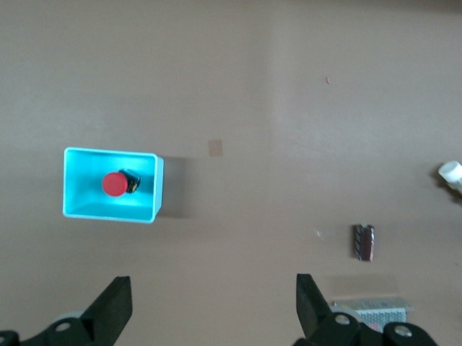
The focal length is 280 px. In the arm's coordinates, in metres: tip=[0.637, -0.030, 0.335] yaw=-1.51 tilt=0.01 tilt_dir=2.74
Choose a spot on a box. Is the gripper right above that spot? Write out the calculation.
Box: at (76, 205)
Going straight down, the gripper lands at: (228, 192)
Error right in the image ~ -0.251 m
Error up in the image ~ -0.010 m
Image right, in the arm's axes = (cos(yaw), sin(yaw)) = (cos(-1.51), sin(-1.51)) = (0.061, -0.998)
Image up, in the arm's axes = (-sin(yaw), cos(yaw)) = (0.998, 0.061)
Move = error right * image right + error up * image up = -0.251 * (0.061, -0.998) + (-0.010) * (0.998, 0.061) = (-0.025, 0.250) m
New position = tip + move = (0.637, -0.030) + (-0.025, 0.250) = (0.612, 0.220) m
Distance to move = sqrt((-0.025)**2 + 0.250**2) = 0.251 m
Lined up (within 0.02 m)? 0.251 >= 0.02, so no
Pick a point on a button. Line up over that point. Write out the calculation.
Button: at (113, 184)
Going straight down, the gripper lands at: (228, 192)
Error right in the image ~ -0.172 m
Error up in the image ~ 0.028 m
Image right, in the arm's axes = (cos(yaw), sin(yaw)) = (cos(-1.51), sin(-1.51)) = (0.061, -0.998)
Image up, in the arm's axes = (-sin(yaw), cos(yaw)) = (0.998, 0.061)
Move = error right * image right + error up * image up = -0.172 * (0.061, -0.998) + 0.028 * (0.998, 0.061) = (0.017, 0.173) m
New position = tip + move = (0.637, -0.030) + (0.017, 0.173) = (0.654, 0.143) m
Distance to move = sqrt(0.017**2 + 0.173**2) = 0.174 m
Lined up before the move (within 0.02 m)? 0.174 >= 0.02, so no
